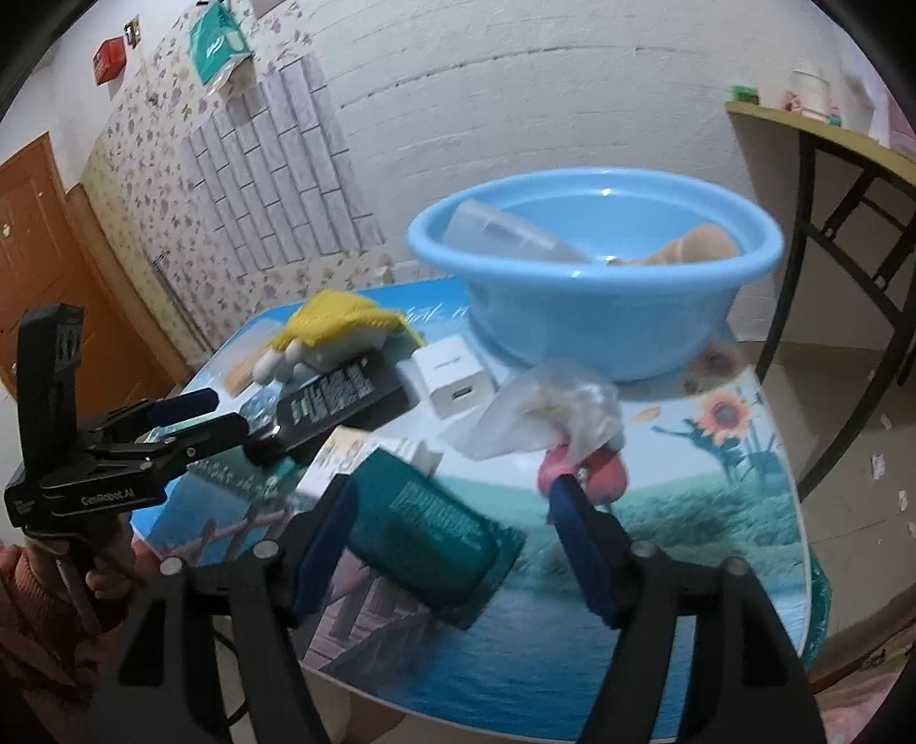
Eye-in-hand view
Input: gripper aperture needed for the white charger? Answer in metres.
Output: 0.035
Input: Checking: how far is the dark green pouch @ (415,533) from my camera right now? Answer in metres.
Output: 0.139
